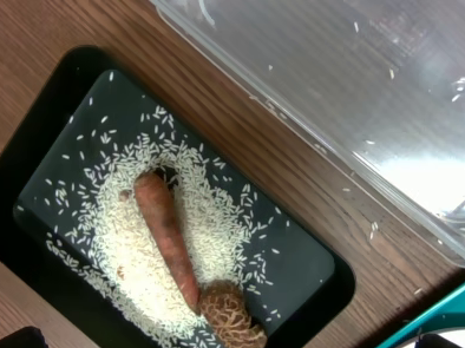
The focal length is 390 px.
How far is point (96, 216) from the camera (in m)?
0.330
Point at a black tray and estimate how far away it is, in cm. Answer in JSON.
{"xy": [11, 229], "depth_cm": 34.5}
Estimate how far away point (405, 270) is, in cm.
30.4
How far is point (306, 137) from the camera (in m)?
0.294
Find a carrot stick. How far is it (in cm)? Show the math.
Pixel: (152, 195)
Edges: (144, 175), (197, 301)
Size in the image = √((197 − 144)² + (301 − 175)²) = 137 px
Physical size ≈ 11.2 cm
Depth = focal length × physical size ÷ size in the image = 390 × 11.2 ÷ 137 = 31.9 cm
